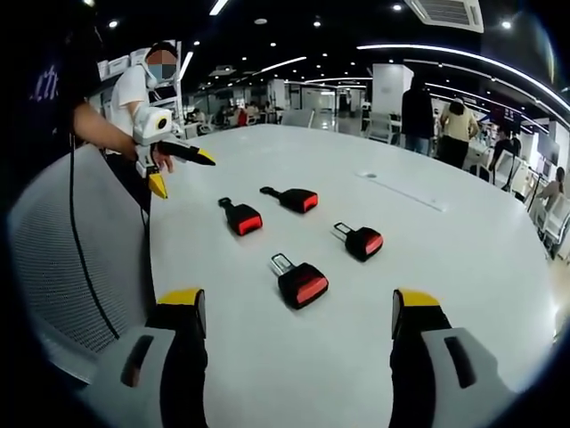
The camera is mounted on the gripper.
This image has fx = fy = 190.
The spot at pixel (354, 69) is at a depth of 461 centimeters.
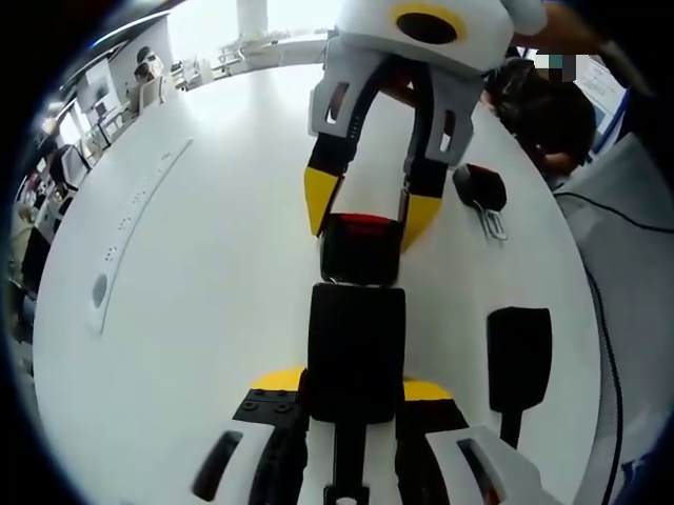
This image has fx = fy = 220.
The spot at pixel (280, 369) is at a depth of 12 centimeters.
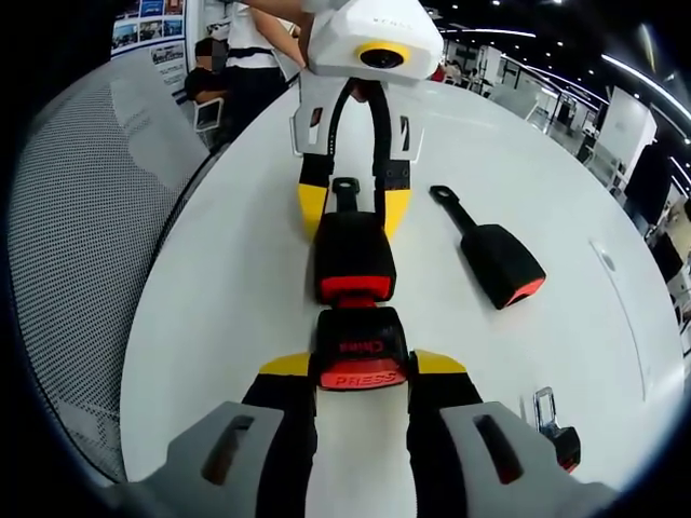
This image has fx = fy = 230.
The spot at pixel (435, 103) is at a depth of 58 centimeters.
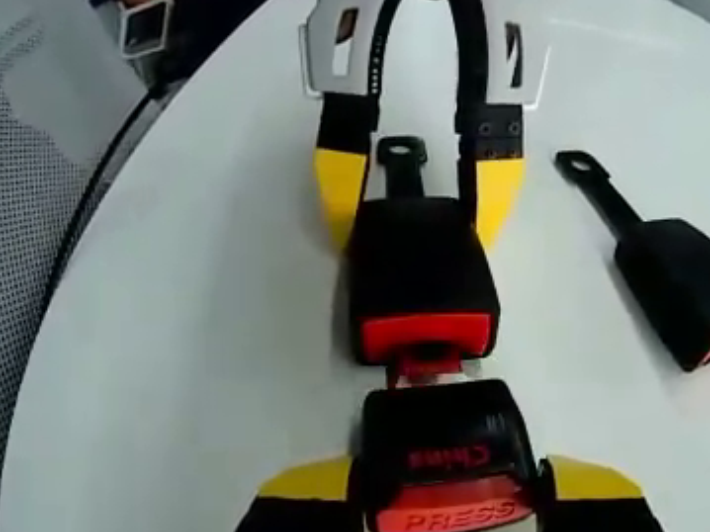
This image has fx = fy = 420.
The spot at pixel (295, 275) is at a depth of 18 centimeters.
